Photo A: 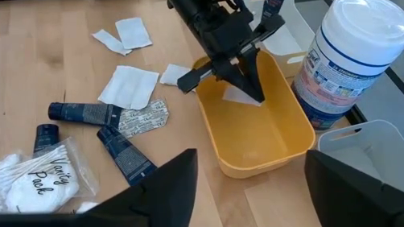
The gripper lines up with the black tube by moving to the left.
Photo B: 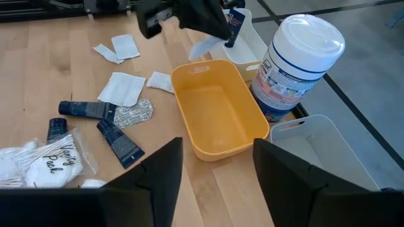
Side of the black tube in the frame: left.
